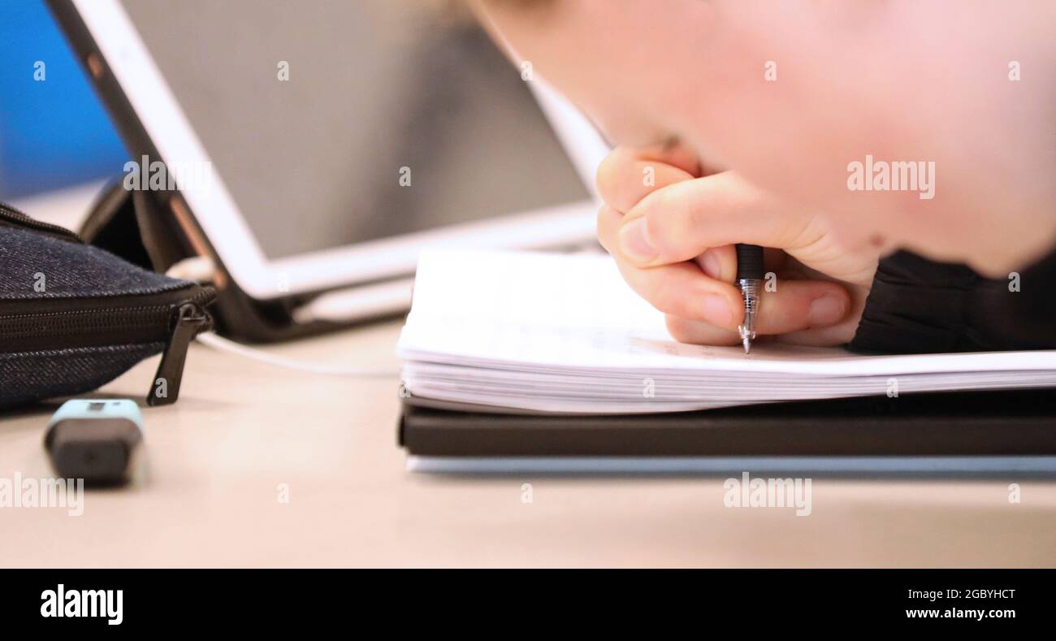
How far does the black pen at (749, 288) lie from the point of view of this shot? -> Depth: 48.5cm.
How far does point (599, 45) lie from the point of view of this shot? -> Depth: 44.1cm.
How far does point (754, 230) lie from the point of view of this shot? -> Depth: 46.9cm.
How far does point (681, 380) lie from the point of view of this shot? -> Depth: 43.2cm.
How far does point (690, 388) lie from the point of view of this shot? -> Depth: 43.2cm.
